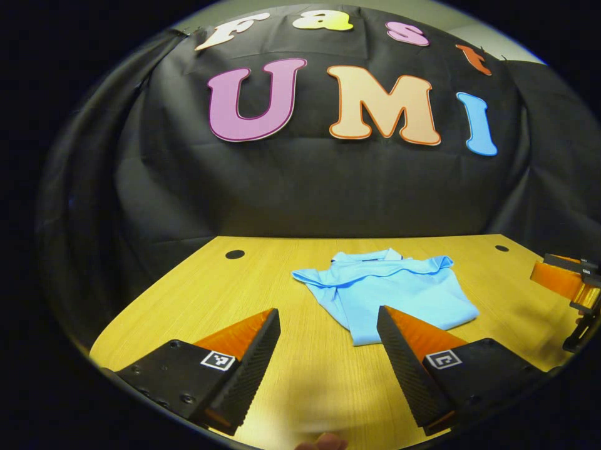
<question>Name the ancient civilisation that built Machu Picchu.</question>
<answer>Machu Picchu was built by the Inca civilisation.</answer>
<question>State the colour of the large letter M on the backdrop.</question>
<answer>The letter M is light orange.</answer>
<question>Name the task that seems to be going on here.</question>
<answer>Folding a garment</answer>
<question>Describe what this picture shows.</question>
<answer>A two-fingered gripper is held over a wooden table with a piece of light blue clothing on it, in front of a black backdrop with colourful letters.</answer>
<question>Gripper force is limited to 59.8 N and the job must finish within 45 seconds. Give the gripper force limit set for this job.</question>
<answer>59.8 N</answer>
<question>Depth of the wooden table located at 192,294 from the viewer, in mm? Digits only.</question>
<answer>322</answer>
